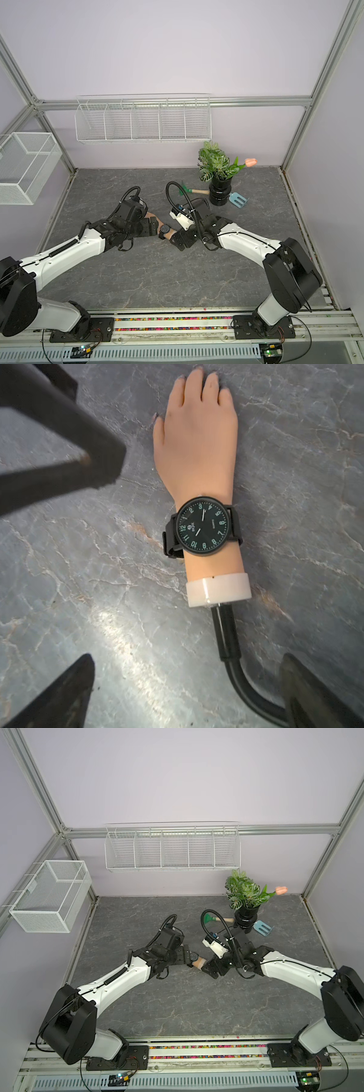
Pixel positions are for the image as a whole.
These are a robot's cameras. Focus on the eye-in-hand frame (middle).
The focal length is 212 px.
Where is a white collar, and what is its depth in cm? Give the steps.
Position in the image: (219, 589)
Edge pixels: (187, 595), (249, 584)
Size in pixels = sqrt((249 - 187)^2 + (595 - 584)^2) = 63 px
True size ≈ 4.4 cm
Distance = focal length * true size / size in pixels = 212 * 4.4 / 63 = 14.8 cm
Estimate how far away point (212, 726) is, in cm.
16.4
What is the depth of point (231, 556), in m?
0.150
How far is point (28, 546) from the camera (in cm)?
24.3
